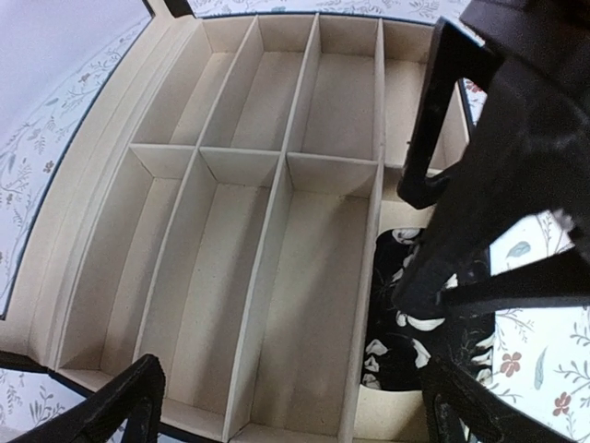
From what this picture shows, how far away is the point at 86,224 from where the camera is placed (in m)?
0.18

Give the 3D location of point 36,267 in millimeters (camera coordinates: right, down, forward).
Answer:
(-168, 33, 158)

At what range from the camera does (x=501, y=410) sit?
0.06 metres

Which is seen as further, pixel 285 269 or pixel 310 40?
pixel 310 40

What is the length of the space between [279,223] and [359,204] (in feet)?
0.20

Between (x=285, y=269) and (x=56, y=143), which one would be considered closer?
(x=285, y=269)

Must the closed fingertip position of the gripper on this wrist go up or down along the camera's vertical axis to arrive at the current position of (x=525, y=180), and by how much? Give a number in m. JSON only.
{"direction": "up", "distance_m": 0.057}

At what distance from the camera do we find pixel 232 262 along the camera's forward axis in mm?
211

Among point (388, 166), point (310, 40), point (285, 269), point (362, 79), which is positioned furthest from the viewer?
point (362, 79)

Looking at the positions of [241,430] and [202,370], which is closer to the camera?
[241,430]

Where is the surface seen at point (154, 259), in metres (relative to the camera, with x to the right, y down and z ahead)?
(-0.102, 0.032, 0.217)

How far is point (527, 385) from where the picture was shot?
152 millimetres

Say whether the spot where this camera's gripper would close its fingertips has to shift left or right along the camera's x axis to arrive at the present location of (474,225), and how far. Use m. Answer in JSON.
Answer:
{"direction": "right", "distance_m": 0.034}

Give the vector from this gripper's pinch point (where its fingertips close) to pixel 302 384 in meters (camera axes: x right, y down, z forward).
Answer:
(0.006, 0.050, 0.080)

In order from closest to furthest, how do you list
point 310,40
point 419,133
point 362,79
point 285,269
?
point 419,133 < point 285,269 < point 310,40 < point 362,79

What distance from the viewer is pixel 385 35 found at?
25.3cm

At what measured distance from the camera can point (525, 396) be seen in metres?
0.15

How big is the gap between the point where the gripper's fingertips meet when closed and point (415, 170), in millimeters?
92

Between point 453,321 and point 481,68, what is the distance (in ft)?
0.33

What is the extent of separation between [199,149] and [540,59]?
19.1 centimetres

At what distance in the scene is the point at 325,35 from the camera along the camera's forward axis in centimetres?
26.7

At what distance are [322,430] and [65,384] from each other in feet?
0.52

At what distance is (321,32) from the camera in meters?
0.27

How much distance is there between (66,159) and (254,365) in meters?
0.19

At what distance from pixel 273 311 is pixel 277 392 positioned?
5.2cm

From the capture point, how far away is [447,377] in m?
0.08

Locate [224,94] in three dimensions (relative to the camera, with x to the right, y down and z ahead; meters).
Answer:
(-0.051, -0.092, 0.222)
